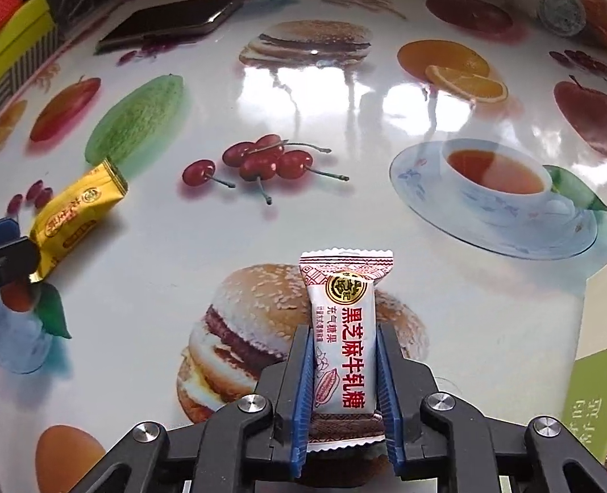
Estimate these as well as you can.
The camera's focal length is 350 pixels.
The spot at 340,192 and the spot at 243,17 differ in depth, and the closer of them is the spot at 340,192.
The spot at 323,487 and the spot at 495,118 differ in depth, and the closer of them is the spot at 323,487.
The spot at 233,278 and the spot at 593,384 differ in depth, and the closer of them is the spot at 593,384.
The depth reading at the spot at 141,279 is 15.3 cm.
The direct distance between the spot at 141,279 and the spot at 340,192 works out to 10.2 cm.
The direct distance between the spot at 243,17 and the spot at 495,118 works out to 23.2 cm.
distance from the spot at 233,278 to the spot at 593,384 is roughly 14.7 cm
